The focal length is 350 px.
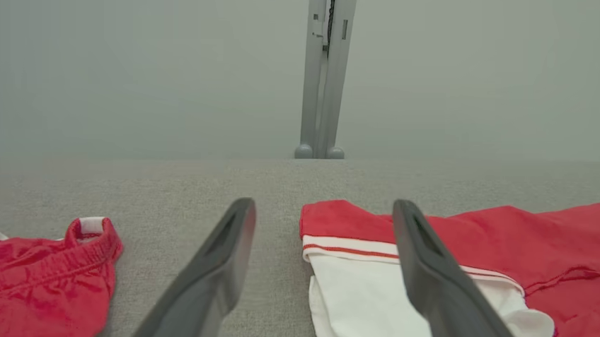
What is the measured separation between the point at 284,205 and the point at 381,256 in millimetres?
125

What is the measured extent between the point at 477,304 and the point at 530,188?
42.9cm

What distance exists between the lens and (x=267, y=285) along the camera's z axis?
9.91 inches

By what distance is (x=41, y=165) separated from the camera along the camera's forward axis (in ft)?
1.322

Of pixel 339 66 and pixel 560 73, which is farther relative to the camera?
pixel 560 73

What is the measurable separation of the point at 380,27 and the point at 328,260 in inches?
21.99

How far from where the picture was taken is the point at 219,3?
2.029 ft

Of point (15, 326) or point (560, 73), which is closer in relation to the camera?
point (15, 326)

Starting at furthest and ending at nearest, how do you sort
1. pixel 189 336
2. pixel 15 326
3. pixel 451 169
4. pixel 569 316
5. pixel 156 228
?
1. pixel 451 169
2. pixel 156 228
3. pixel 569 316
4. pixel 15 326
5. pixel 189 336

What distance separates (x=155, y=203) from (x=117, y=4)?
43.8cm

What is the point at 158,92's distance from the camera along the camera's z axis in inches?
26.68

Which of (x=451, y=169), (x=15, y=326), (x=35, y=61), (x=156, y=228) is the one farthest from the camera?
(x=35, y=61)

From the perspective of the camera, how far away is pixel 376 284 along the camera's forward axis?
0.224 meters

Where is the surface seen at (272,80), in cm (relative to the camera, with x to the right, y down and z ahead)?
(-5.2, -17.3, 69.8)

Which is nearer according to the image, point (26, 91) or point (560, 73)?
point (26, 91)

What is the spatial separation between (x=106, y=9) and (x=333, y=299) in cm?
62.4

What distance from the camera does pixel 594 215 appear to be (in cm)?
33.0

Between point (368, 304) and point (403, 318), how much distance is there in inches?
0.90

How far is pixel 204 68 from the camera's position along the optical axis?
668 mm

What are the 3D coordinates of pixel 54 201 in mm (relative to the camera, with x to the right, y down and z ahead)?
(-235, 32, 334)

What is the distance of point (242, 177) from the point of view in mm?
388

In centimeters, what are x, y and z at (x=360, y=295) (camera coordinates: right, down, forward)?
(4.0, 8.3, 21.8)

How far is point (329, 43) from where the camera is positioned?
0.673 metres
